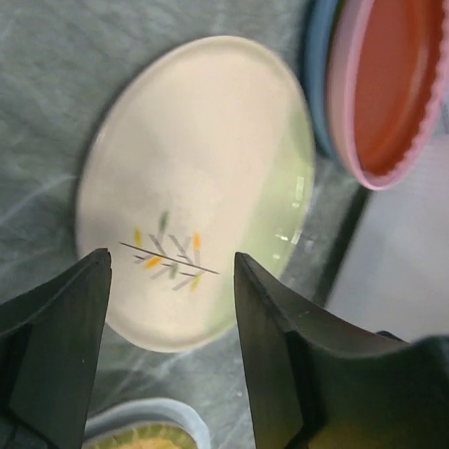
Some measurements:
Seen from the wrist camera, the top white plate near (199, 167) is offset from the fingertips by 12 mm to the right.
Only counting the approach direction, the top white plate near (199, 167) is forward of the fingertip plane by 101 mm.
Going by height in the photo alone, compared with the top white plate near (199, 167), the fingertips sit lower.
